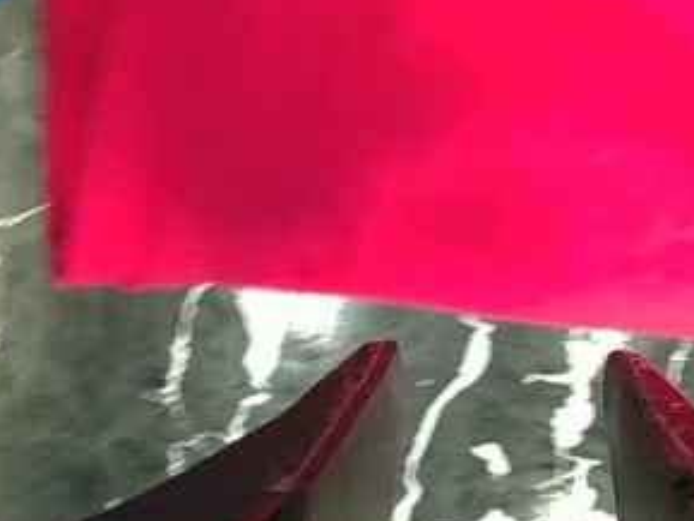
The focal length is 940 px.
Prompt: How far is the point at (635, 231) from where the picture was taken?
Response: Approximately 18.0 centimetres

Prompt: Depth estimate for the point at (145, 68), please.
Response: Approximately 15.2 centimetres

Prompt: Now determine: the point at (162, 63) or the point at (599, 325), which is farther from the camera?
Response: The point at (599, 325)

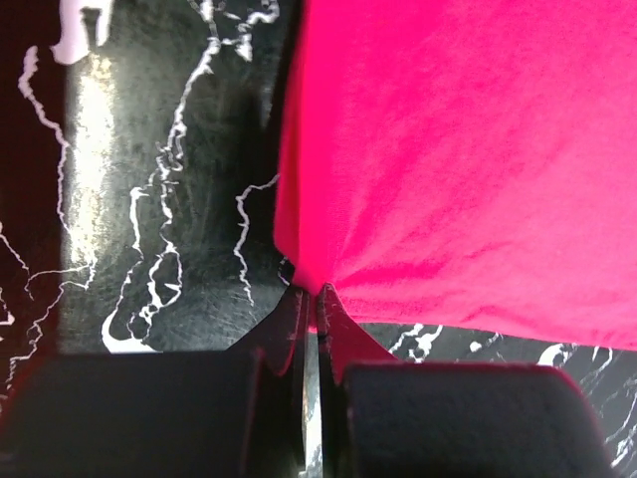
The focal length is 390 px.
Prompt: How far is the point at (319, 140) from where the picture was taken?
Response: Approximately 13.2 centimetres

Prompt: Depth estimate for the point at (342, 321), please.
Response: Approximately 10.2 centimetres

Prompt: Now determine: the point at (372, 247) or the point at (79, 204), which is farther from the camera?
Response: The point at (372, 247)

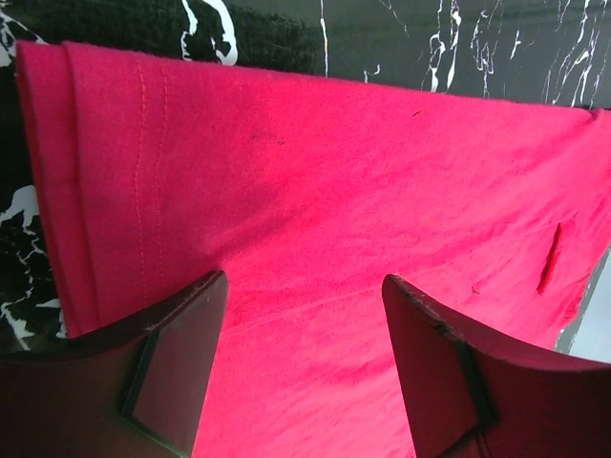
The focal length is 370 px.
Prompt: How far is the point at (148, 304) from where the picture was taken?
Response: Approximately 13.1 centimetres

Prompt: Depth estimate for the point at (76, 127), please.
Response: Approximately 10.0 centimetres

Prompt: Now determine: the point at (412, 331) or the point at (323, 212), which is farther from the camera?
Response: The point at (323, 212)

